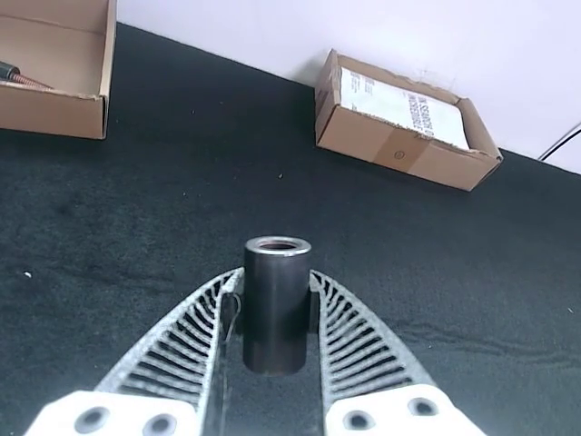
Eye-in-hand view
width (the upright dark metal sleeve seen at [277, 313]) (centimetres): 2.0
the upright dark metal sleeve seen at [277, 313] longest dimension (centimetres): 4.1
